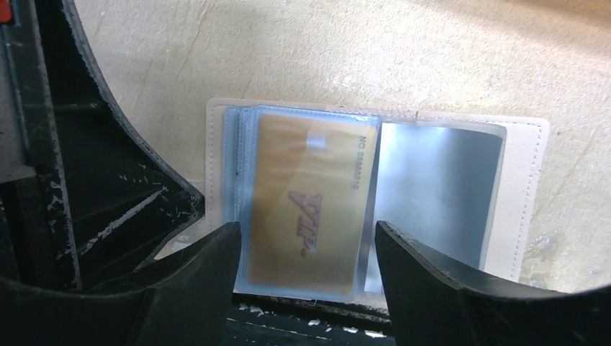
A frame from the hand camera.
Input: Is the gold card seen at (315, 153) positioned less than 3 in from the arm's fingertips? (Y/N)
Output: Y
